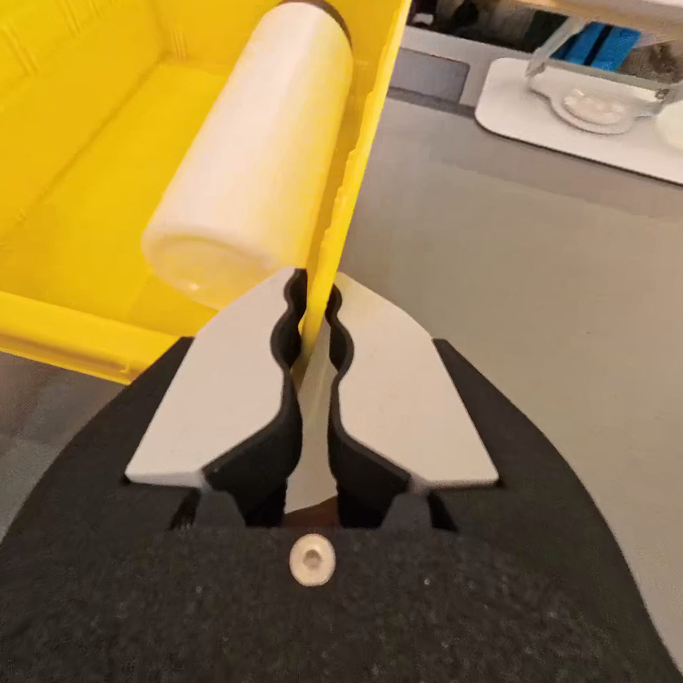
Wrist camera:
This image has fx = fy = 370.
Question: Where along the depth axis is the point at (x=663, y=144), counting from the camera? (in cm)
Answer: Roughly 37.7 centimetres.

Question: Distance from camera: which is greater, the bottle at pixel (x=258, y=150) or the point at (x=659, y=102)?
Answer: The point at (x=659, y=102).

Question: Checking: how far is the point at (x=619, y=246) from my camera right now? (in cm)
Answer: Roughly 31.1 centimetres.

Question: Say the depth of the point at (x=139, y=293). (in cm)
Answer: Roughly 19.8 centimetres.

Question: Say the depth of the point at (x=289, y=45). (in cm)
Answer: Roughly 18.1 centimetres.

